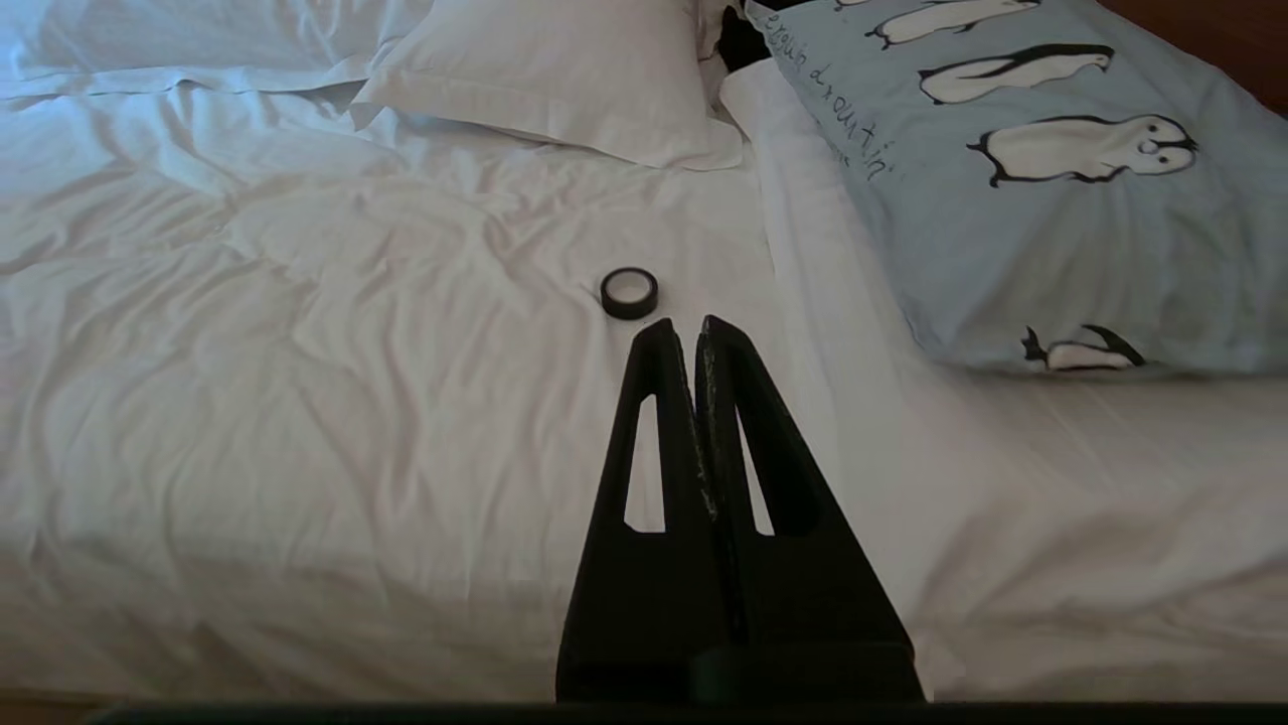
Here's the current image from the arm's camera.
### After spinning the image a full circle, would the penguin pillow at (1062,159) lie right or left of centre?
Right

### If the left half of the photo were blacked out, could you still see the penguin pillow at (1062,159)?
Yes

